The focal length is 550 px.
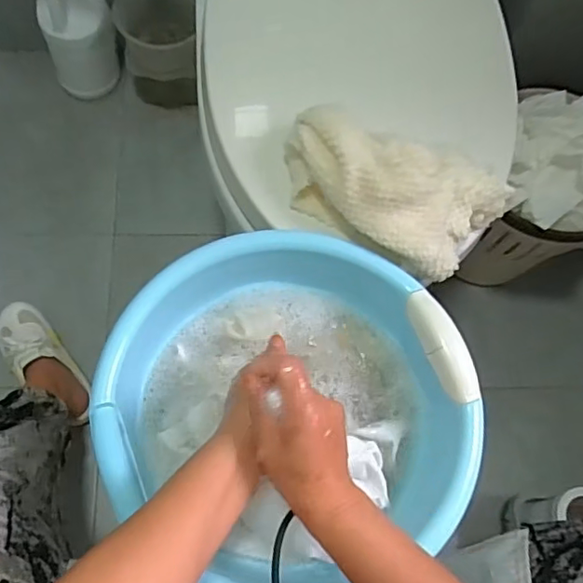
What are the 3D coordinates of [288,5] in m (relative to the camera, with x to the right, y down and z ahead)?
(-0.008, -0.361, 0.746)

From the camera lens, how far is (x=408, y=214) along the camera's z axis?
55.4cm

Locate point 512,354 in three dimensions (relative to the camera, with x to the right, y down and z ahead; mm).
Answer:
(418, 124, 1091)

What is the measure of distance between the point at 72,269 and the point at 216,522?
0.766m

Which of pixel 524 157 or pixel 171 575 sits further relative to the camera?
pixel 524 157

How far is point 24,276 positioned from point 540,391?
38.64 inches

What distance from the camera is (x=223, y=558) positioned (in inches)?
17.80

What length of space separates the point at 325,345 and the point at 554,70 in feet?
2.178

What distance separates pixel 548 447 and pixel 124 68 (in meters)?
1.099

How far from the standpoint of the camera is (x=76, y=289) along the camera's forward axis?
39.54 inches

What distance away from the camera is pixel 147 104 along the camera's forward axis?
46.32 inches

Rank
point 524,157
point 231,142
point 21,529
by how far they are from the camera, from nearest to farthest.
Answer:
point 21,529, point 231,142, point 524,157

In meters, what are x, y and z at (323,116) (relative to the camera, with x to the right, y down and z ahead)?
(0.029, -0.169, 0.568)

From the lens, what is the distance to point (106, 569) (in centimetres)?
30.2

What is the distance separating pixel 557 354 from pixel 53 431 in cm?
89.7

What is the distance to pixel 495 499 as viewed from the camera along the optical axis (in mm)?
978

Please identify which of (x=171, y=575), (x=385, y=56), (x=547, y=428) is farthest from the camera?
(x=547, y=428)

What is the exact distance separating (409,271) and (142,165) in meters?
0.729

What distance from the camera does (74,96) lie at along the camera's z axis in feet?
3.738

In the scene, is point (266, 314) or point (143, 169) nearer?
point (266, 314)

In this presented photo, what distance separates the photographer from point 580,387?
104.0 centimetres

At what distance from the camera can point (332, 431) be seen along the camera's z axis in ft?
1.285
